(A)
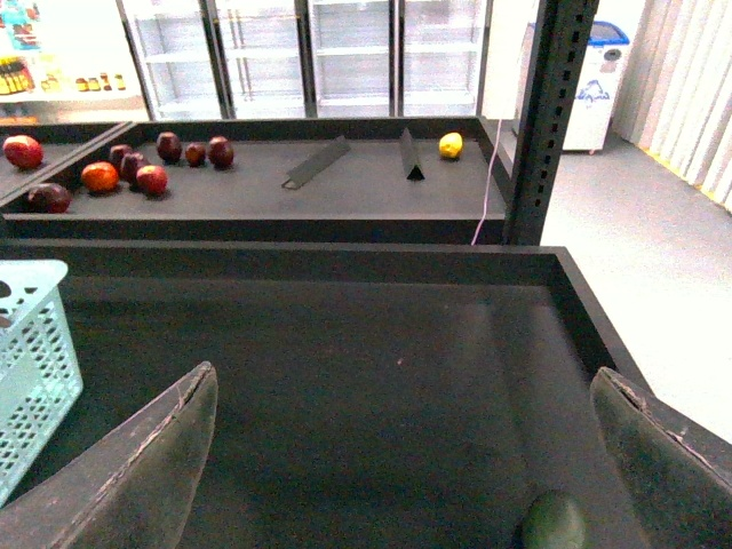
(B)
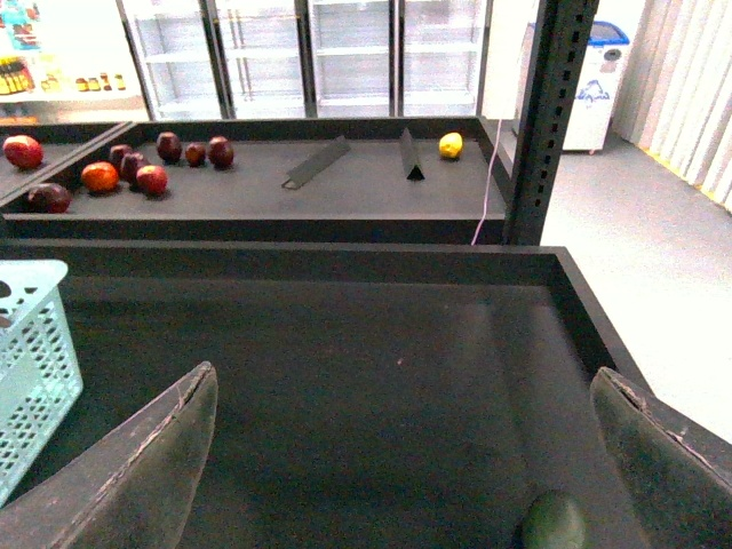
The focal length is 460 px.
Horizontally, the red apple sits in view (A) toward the left.
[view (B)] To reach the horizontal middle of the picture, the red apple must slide right.
